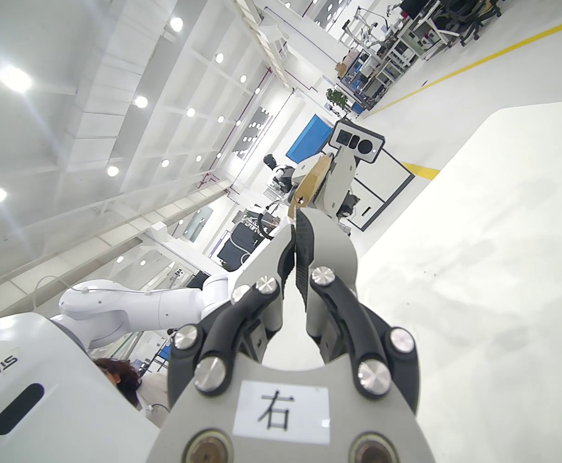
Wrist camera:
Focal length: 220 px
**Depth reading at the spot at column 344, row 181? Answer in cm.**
20.4 cm

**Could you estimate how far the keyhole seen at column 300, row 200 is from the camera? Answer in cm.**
16.5 cm

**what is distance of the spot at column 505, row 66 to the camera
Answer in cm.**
170.5 cm

